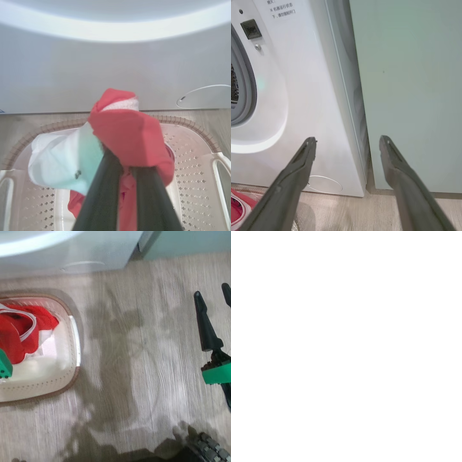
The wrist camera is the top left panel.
Input: Along the viewing direction, how far away is the point at (166, 95)?
Output: Around 27.3cm
Input: Compared with the point at (34, 30), is the point at (27, 61) closer to the camera?
Output: No
Input: Could you estimate how far the basket seen at (193, 151) is from the camera?
Output: Around 24.1cm
Input: depth from camera for the washing machine seen at (55, 71)
Output: Around 21.2cm
Input: Find the difference in distance from the camera, the point at (12, 206) versus the point at (101, 37).
Output: Around 5.7cm
Input: Camera distance of the point at (31, 97)?
Output: Around 27.6cm
Input: Find the distance between the point at (151, 65) and the camera.
Output: Around 20.1cm
Input: How long would a straight line from the basket seen at (193, 151) to the point at (151, 65) be?
Output: Around 15.1cm
